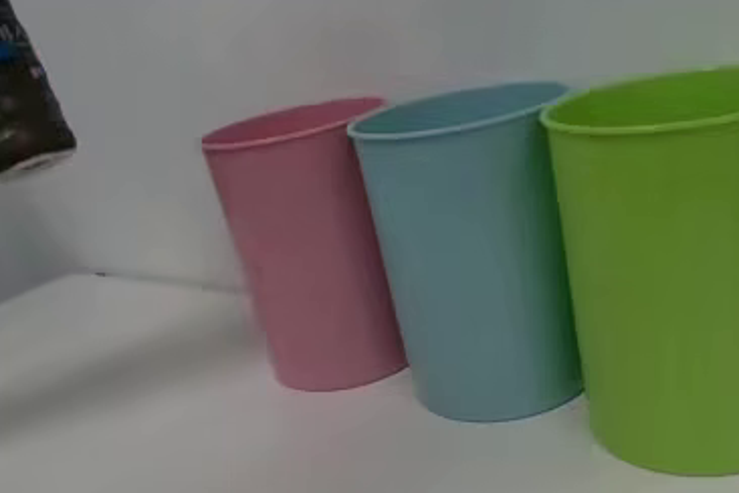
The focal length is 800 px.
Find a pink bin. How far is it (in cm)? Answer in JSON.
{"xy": [309, 241], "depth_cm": 61.8}
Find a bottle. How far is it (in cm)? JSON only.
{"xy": [1, 89], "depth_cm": 45.9}
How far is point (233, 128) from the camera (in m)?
0.701
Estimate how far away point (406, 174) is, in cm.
50.7
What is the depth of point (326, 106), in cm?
70.5
